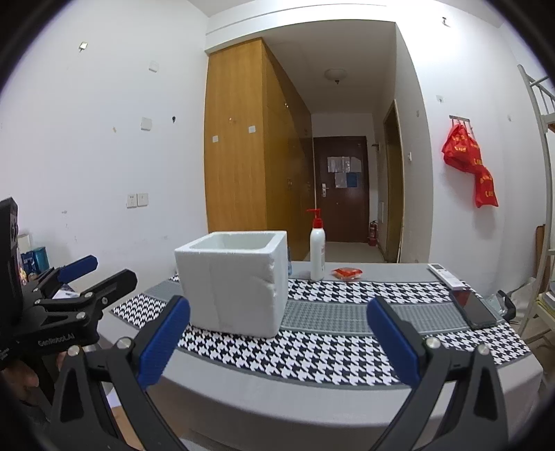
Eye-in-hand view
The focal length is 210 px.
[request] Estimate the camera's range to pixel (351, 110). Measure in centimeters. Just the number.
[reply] 335.4
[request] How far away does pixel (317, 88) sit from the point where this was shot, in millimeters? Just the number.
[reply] 2554
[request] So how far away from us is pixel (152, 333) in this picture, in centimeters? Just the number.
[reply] 7.3
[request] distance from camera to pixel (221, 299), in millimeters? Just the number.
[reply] 340
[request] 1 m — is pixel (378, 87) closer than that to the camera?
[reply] nope
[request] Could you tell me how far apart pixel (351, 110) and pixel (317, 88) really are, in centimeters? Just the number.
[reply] 115.2
